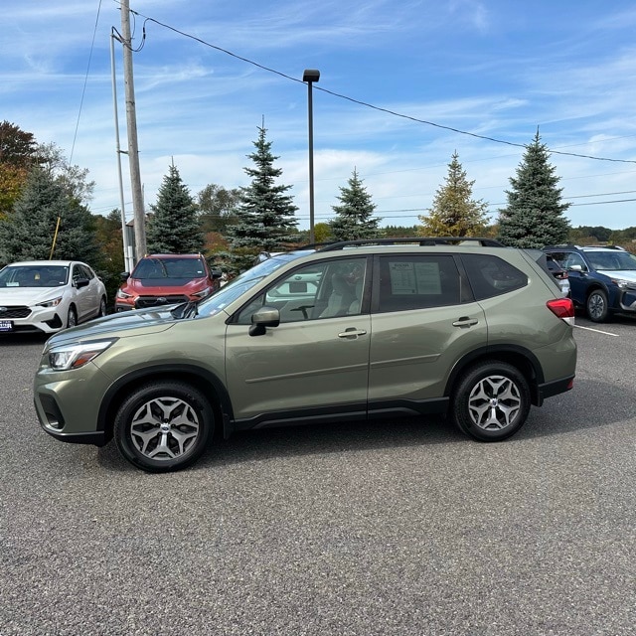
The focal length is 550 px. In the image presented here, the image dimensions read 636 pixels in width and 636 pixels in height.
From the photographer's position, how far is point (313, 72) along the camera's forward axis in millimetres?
15156

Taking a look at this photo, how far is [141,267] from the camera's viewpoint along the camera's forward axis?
1252 cm

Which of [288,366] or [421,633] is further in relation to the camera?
[288,366]

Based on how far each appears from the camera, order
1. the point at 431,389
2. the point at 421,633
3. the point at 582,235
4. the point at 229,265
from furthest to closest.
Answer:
the point at 582,235 > the point at 229,265 > the point at 431,389 > the point at 421,633

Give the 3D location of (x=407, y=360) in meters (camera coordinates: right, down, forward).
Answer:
(0.72, 0.34, 4.44)

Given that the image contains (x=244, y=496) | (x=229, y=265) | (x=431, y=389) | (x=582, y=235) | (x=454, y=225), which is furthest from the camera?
(x=582, y=235)

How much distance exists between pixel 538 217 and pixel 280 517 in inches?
1153

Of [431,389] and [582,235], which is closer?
[431,389]

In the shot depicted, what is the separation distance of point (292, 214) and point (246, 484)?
23703 millimetres

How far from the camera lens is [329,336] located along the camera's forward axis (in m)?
4.27

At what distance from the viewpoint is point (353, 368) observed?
432cm

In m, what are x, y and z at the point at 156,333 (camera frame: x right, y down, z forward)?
(-1.19, 0.11, 4.07)

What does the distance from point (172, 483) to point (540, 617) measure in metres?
2.52

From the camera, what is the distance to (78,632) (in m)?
2.39

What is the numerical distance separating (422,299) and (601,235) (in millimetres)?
55410

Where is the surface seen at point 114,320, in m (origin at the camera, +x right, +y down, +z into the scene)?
(-1.74, 0.02, 4.72)

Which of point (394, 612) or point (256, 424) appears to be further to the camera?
point (256, 424)

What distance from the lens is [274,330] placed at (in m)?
4.21

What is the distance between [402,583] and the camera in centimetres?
273

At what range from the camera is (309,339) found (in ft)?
13.9

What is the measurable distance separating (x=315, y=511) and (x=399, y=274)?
2056mm

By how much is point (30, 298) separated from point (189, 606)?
893 centimetres

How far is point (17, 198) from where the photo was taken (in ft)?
84.7
